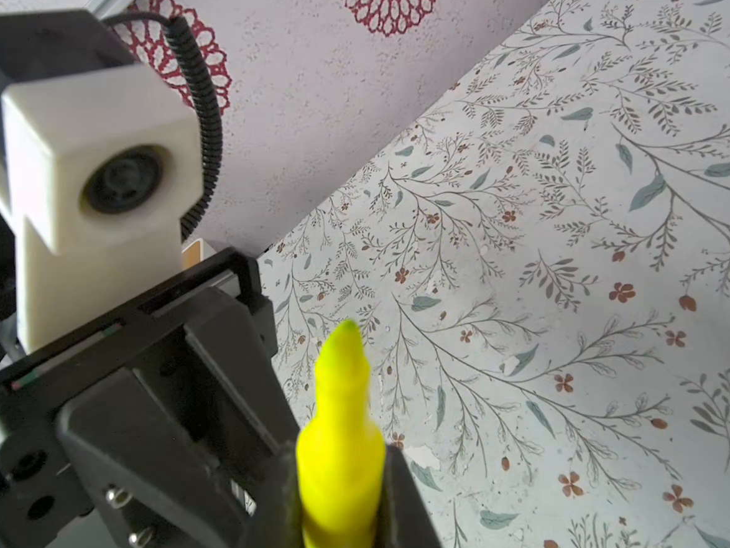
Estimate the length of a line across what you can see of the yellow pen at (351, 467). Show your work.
True size ≈ 1.5 cm
Opposite edges: (297, 467), (383, 467)
Size in pixels = 383 - 297 = 86 px
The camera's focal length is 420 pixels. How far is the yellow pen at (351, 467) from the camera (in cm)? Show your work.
Depth = focal length * true size / size in pixels = 420 * 1.5 / 86 = 7.3 cm
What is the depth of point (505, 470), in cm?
29.6
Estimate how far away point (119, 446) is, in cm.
10.0
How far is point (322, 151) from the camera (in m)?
0.709
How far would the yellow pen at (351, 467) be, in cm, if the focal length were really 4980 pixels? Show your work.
Depth = focal length * true size / size in pixels = 4980 * 1.5 / 86 = 86.9 cm
